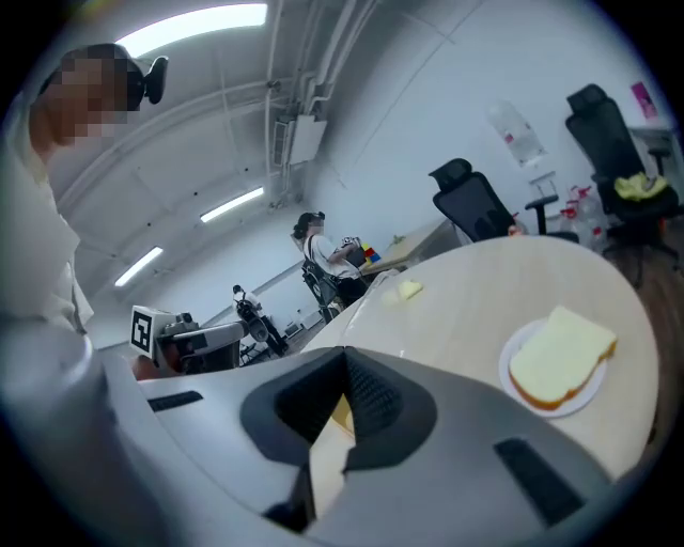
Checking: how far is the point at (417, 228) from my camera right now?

About 208.6 cm.

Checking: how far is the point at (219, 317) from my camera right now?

About 308.0 cm.

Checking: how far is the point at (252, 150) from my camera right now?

About 218.8 cm.

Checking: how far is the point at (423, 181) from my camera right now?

About 164.1 cm.

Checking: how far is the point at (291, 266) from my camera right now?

About 388.8 cm.

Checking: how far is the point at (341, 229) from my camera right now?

About 364.9 cm.

